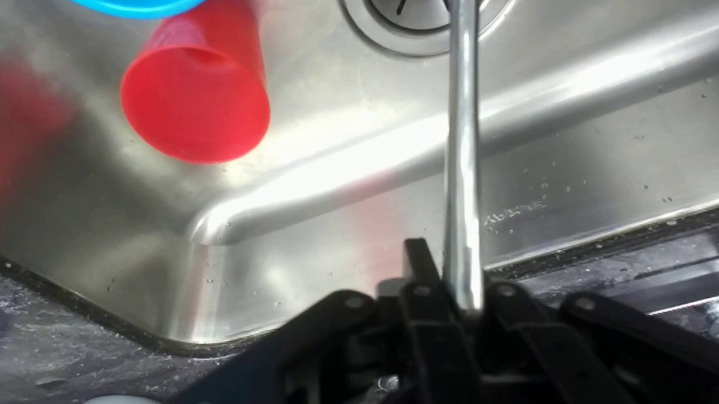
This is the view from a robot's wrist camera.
<question>Depth estimate for the sink @ (302,269), please.</question>
<answer>The depth is 38.1cm.</answer>
<question>What is the direct line distance between pixel (144,375) and the sink @ (302,269)?</question>
<answer>Looks like 14.4cm.</answer>
<question>Estimate the real-world distance between pixel (126,351) and pixel (301,304).</question>
<answer>They're about 12.6cm apart.</answer>
